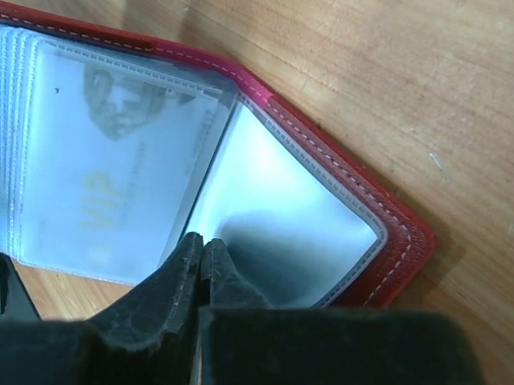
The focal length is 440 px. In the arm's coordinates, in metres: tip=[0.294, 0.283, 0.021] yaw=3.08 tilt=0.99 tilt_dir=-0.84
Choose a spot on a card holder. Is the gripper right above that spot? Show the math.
Card holder: pixel (284, 228)
Spot straight below the gripper: (222, 237)
Error right in the image ≈ 0.034 m
Error up in the image ≈ 0.013 m
Image right, in the arm's axes = (cos(yaw), sin(yaw)) = (cos(3.08), sin(3.08)) = (-0.998, 0.062)
Image up, in the arm's axes = (-sin(yaw), cos(yaw)) = (-0.062, -0.998)
Move = error right × image right + error up × image up = 0.034 × (-0.998, 0.062) + 0.013 × (-0.062, -0.998) = (-0.035, -0.011) m
New position = tip + move = (0.294, 0.283) + (-0.035, -0.011) = (0.259, 0.272) m
Length of the move = √((-0.035)² + (-0.011)²) = 0.037 m
Lined up (within 0.02 m)? 0.037 ≥ 0.02, so no
